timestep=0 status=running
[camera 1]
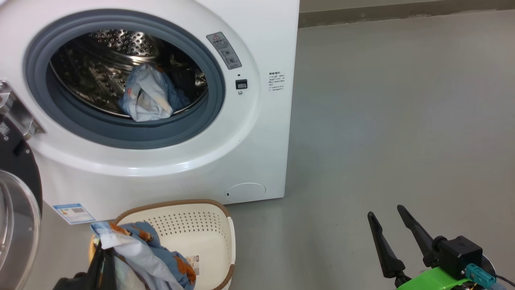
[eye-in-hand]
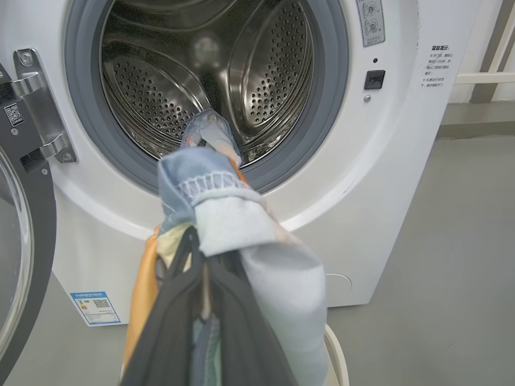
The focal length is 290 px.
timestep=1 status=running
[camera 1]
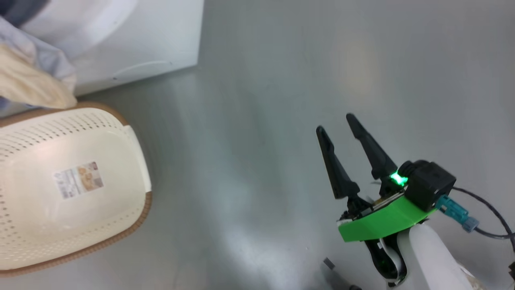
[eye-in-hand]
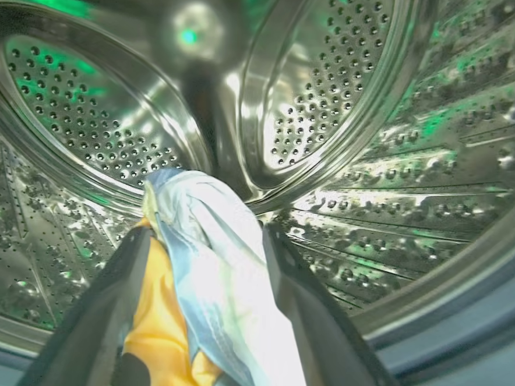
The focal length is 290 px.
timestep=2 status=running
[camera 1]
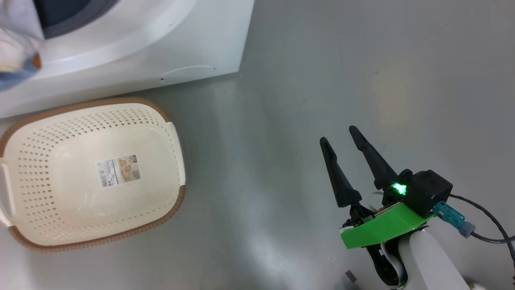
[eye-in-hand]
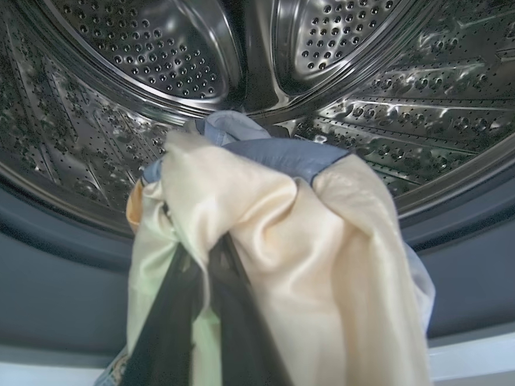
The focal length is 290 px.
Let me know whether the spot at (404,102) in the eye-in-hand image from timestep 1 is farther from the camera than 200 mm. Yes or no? Yes.
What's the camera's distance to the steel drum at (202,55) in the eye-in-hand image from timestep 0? 602 mm.
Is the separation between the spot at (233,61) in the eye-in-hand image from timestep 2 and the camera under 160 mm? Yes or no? No.
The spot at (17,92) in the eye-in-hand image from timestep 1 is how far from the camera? 252 mm.
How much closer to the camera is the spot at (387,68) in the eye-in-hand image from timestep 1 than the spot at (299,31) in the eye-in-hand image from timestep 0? 292 mm.
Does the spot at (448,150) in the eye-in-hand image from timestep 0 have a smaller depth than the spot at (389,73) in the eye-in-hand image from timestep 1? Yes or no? No.
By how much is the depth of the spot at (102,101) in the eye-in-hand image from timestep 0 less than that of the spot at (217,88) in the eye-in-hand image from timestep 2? 54 mm.
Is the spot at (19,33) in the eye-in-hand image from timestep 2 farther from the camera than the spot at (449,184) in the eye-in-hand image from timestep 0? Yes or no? No.
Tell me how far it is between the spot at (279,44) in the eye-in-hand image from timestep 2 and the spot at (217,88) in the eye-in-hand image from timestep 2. 99 mm.
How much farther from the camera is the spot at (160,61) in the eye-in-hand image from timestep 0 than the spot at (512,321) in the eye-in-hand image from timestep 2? 434 mm.
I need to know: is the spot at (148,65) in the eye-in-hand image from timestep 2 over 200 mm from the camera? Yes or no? Yes.
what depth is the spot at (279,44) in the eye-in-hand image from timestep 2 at 334 mm.
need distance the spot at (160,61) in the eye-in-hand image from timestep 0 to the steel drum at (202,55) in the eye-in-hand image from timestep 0 97 mm.
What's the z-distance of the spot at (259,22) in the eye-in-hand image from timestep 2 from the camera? 311 mm.
